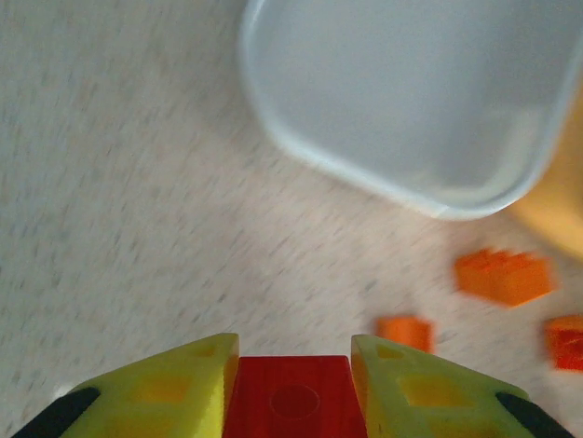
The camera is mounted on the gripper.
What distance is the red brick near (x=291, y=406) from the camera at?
0.080 m
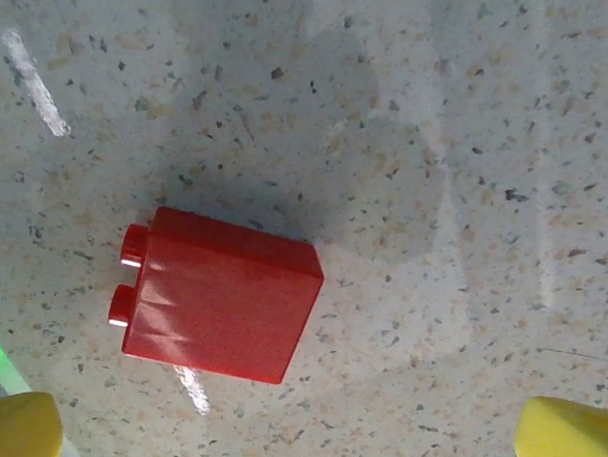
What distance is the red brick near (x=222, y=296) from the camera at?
0.098 m
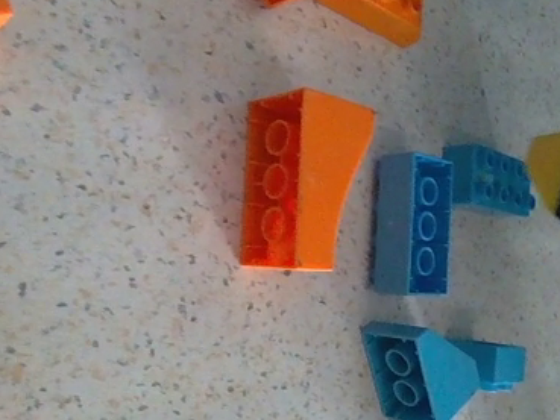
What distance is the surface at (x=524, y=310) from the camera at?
0.374 m
